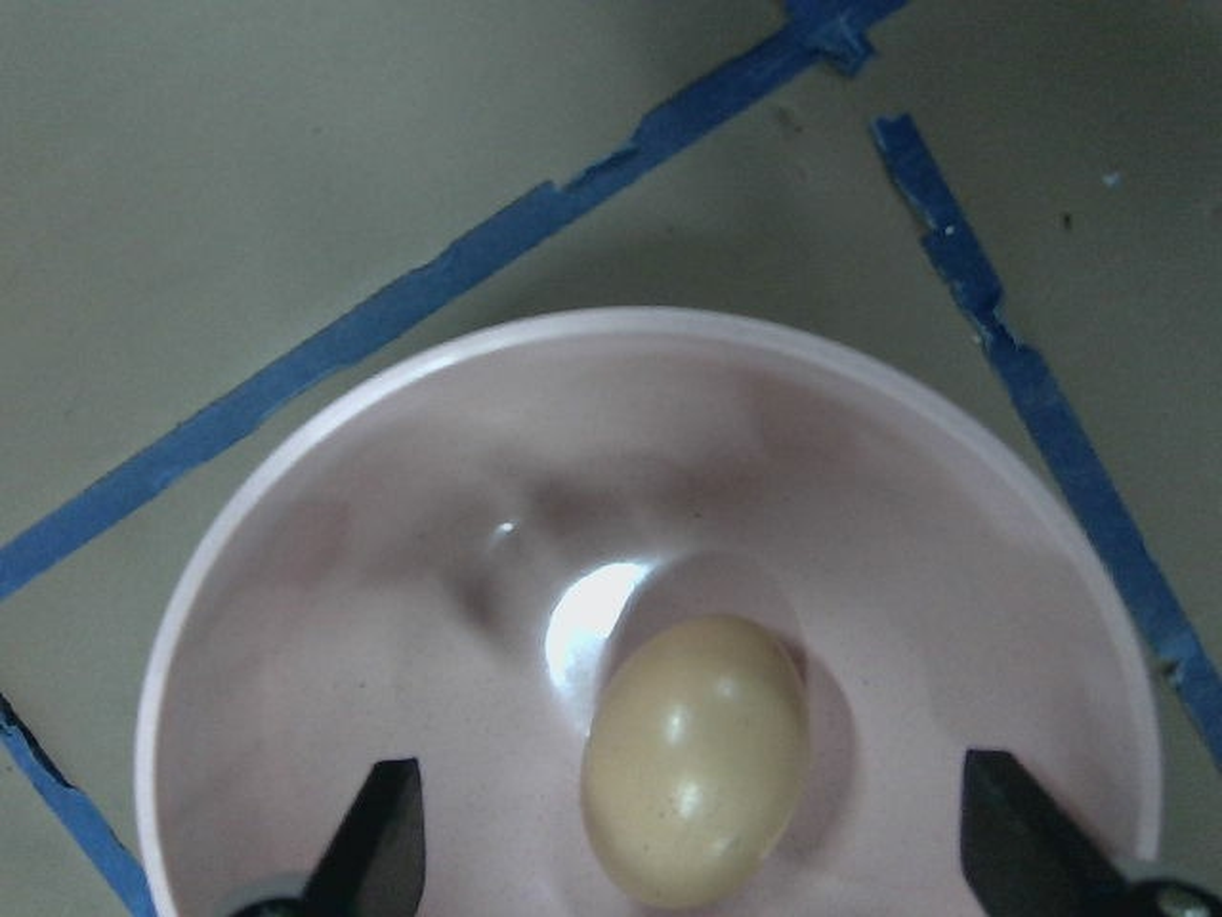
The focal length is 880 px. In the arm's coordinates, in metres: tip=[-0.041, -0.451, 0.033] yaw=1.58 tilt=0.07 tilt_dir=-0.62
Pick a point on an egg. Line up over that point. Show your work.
Egg: at (694, 753)
Spot straight below the gripper: (684, 778)
Gap right in the image ≈ 0.001 m
Gap up in the image ≈ 0.006 m
Image right, in the arm's axes = (cos(yaw), sin(yaw)) = (cos(1.58), sin(1.58)) = (-0.009, 1.000)
Image up, in the arm's axes = (-sin(yaw), cos(yaw)) = (-1.000, -0.009)
Move = gap right × image right + gap up × image up = 0.001 × (-0.009, 1.000) + 0.006 × (-1.000, -0.009) = (-0.006, 0.001) m
Goal = tip + move = (-0.041, -0.451) + (-0.006, 0.001) = (-0.047, -0.450) m
Distance to move = √((-0.006)² + 0.001²) = 0.006 m
Lined up before moving (within 0.02 m)? 0.006 < 0.02, so yes
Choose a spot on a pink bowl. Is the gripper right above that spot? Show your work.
Pink bowl: at (382, 572)
Spot straight below the gripper: (684, 778)
Gap right in the image ≈ -0.058 m
Gap up in the image ≈ 0.035 m
Image right, in the arm's axes = (cos(yaw), sin(yaw)) = (cos(1.58), sin(1.58)) = (-0.009, 1.000)
Image up, in the arm's axes = (-sin(yaw), cos(yaw)) = (-1.000, -0.009)
Move = gap right × image right + gap up × image up = -0.058 × (-0.009, 1.000) + 0.035 × (-1.000, -0.009) = (-0.034, -0.058) m
Goal = tip + move = (-0.041, -0.451) + (-0.034, -0.058) = (-0.075, -0.509) m
Distance to move = √((-0.034)² + (-0.058)²) = 0.067 m
Lined up (within 0.02 m)? 0.067 ≥ 0.02, so no
